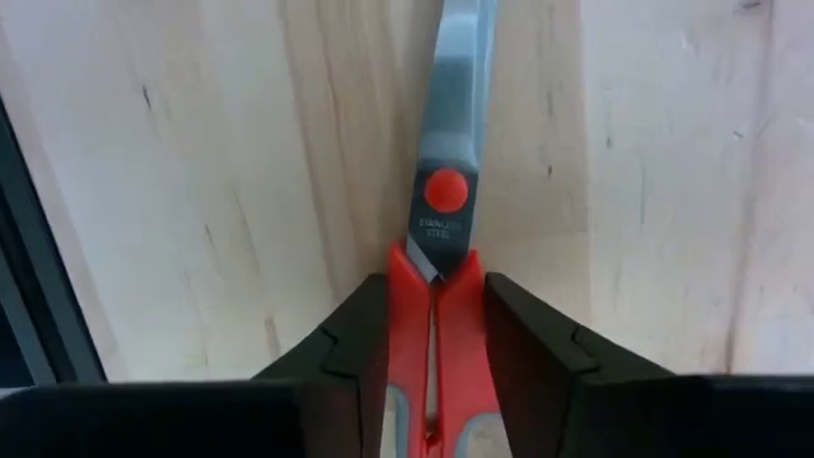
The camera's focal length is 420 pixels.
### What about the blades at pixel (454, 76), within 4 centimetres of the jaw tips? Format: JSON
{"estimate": false}

